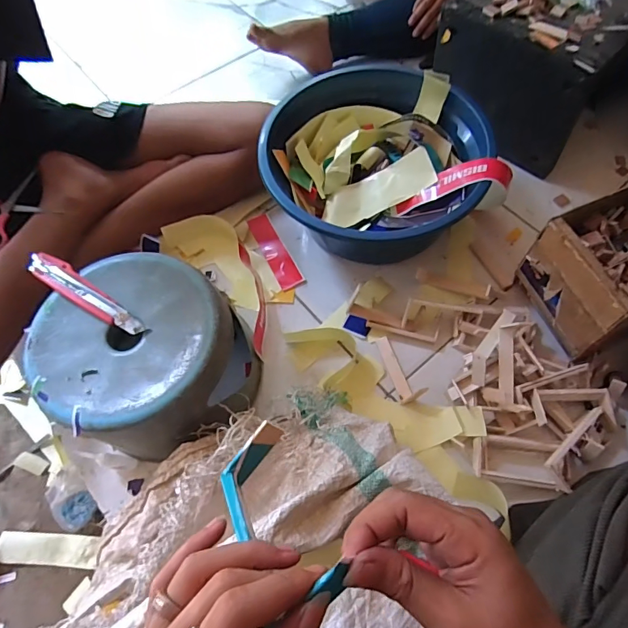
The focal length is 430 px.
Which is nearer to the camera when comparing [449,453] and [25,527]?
[449,453]

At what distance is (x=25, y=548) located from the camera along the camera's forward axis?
0.695m

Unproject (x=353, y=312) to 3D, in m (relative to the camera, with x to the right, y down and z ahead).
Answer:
(0.067, -0.001, 0.666)

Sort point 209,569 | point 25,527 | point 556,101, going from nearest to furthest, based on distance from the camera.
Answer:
point 209,569
point 556,101
point 25,527

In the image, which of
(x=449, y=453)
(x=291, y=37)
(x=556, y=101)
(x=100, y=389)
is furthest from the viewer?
(x=291, y=37)

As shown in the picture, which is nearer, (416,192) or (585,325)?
(585,325)

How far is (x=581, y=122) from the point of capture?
0.763m

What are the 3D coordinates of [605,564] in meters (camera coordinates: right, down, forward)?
(0.305, 0.261, 0.402)

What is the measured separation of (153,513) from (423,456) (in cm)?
34.6

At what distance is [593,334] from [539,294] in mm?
99

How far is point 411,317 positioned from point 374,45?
2.070ft

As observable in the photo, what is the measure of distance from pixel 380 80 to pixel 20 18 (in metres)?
0.502

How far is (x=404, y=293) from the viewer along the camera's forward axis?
69.3 cm

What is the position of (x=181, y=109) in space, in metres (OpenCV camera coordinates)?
(-0.210, -0.334, 0.743)

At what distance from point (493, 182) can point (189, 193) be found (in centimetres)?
49.6

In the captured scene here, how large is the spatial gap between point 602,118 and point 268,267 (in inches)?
26.52

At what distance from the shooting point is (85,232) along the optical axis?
724mm

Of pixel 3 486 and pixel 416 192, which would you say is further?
pixel 3 486

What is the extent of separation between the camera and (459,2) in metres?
0.666

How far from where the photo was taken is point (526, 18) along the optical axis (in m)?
0.637

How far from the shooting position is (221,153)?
752 mm

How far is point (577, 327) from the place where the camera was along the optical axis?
539 millimetres

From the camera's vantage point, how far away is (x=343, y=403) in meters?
0.616
